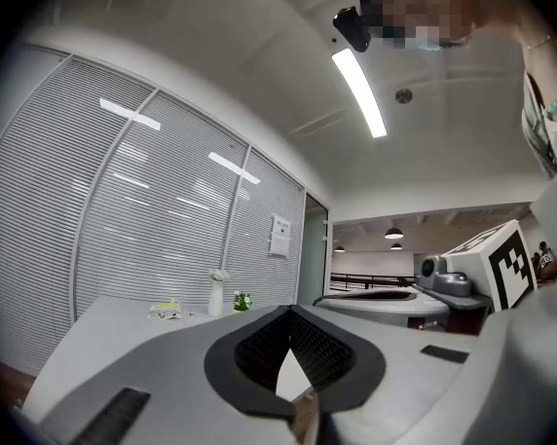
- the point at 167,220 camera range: 1.0 m.
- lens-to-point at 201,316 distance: 0.8 m.
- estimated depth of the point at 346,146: 2.9 m.
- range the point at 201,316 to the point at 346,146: 3.7 m.
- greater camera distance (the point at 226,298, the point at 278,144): The point at 278,144.
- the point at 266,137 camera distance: 1.9 m.
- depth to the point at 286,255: 1.9 m.
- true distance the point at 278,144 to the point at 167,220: 1.8 m.
